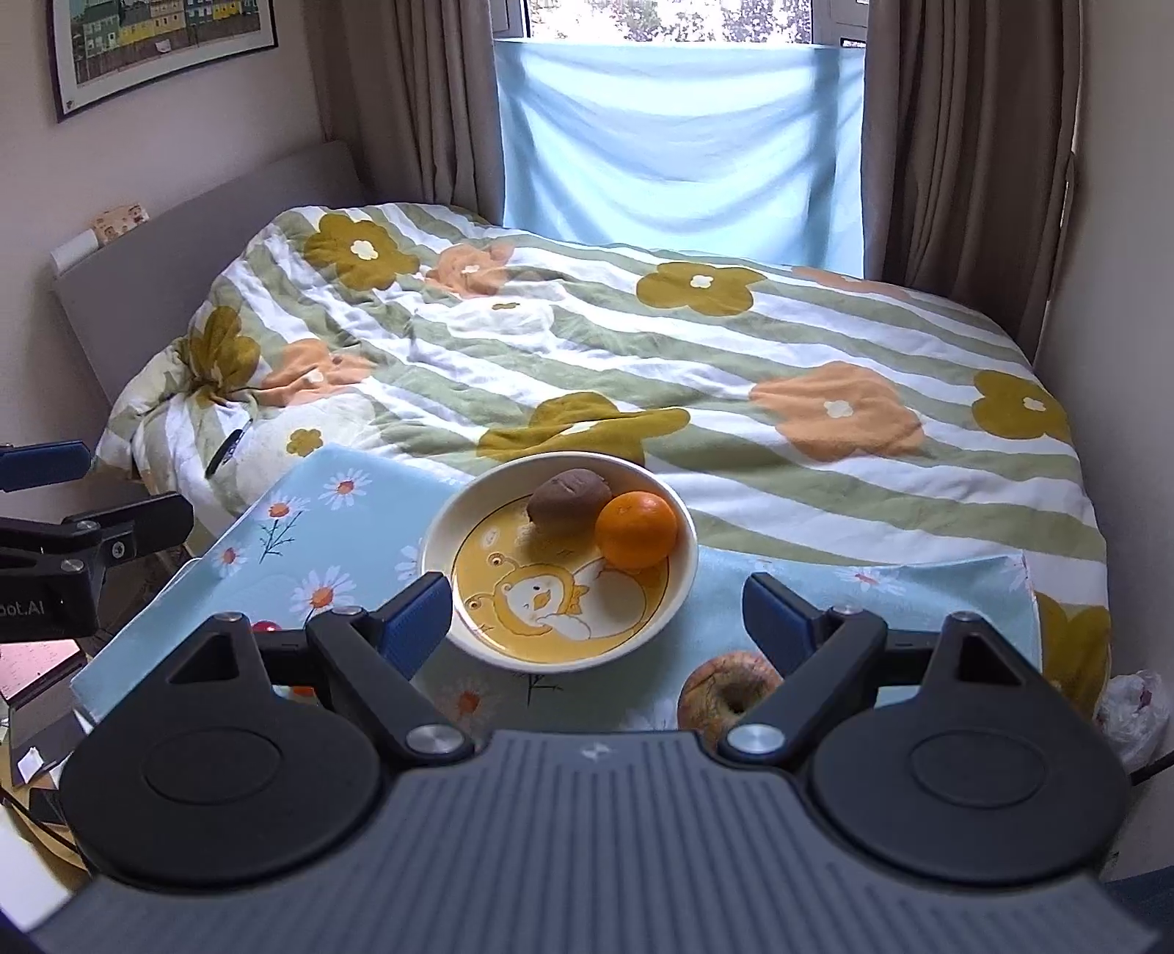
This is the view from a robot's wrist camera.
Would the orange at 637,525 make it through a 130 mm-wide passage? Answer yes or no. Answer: Yes
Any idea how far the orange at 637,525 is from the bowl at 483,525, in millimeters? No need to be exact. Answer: 133 mm
